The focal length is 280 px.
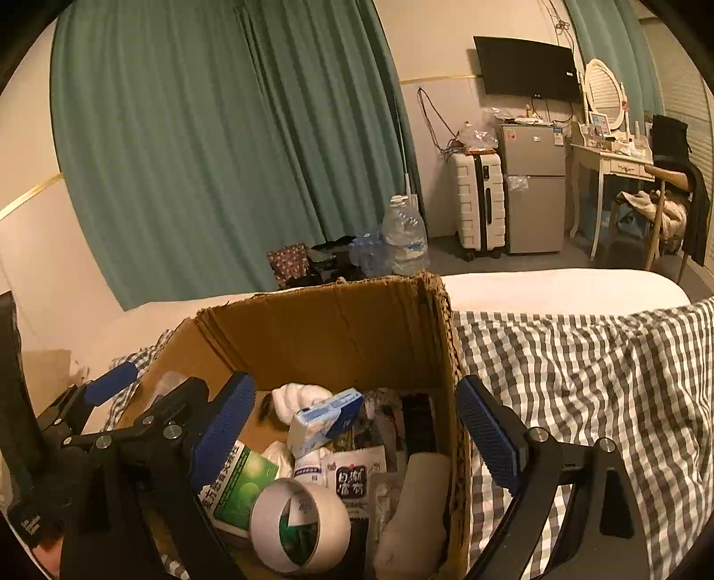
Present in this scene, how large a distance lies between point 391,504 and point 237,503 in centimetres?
13.5

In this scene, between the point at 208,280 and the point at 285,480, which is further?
the point at 208,280

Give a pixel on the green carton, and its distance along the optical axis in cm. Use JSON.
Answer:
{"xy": [237, 486], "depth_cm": 18.5}

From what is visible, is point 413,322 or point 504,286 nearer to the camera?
point 413,322

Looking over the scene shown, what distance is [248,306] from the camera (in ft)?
0.83

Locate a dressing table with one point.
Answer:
(615, 169)

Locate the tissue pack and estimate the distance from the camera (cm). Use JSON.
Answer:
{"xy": [321, 419], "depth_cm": 21.3}

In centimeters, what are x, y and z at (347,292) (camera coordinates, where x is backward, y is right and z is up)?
(-22.6, -0.8, 0.6)

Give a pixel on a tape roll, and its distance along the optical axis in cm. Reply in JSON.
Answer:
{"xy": [299, 518], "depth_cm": 16.4}

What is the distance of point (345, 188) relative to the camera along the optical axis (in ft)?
6.34

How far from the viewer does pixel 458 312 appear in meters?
0.34

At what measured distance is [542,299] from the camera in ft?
1.09

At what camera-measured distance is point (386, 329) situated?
23.7cm

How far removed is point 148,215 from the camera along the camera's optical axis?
0.82m

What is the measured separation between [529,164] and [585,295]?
1255 mm

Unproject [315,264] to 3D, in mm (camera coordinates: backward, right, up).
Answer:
(-1812, -276, 235)

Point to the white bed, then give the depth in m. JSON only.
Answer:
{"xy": [557, 290], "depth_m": 0.336}

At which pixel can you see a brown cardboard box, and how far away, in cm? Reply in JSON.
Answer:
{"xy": [339, 329], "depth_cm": 24.8}

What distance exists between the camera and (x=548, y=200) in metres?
1.22

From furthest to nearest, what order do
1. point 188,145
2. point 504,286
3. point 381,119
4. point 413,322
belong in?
point 381,119 → point 188,145 → point 504,286 → point 413,322

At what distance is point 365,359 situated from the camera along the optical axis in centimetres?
26.3

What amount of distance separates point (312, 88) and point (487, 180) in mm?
1343

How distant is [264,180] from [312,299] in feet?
5.54
